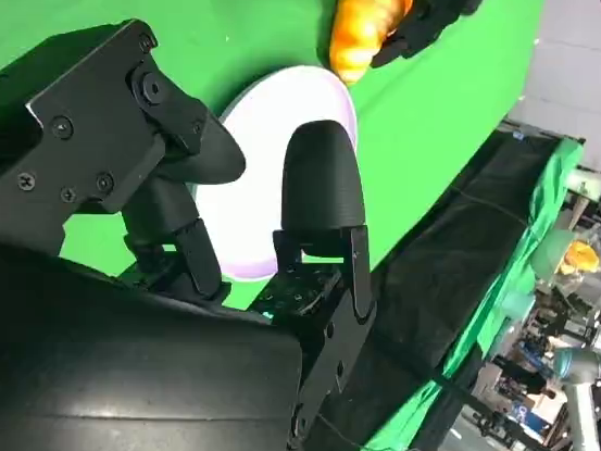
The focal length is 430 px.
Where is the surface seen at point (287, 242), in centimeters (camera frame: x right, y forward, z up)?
(-0.4, 12.1, -0.5)

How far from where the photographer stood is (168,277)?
0.383ft

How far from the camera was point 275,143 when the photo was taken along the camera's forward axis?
36.2cm

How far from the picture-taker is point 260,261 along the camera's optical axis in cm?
37.5

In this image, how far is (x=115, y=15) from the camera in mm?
227

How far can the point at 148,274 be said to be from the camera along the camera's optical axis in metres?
0.118

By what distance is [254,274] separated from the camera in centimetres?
36.2

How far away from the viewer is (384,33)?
1.159 ft

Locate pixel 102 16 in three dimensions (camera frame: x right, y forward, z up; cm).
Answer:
(-10.3, 22.3, 10.9)

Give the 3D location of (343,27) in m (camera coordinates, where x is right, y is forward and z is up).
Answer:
(0.036, 0.349, 0.162)

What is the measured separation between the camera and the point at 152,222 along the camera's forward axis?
0.116m

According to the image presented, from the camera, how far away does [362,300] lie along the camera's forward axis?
111 millimetres
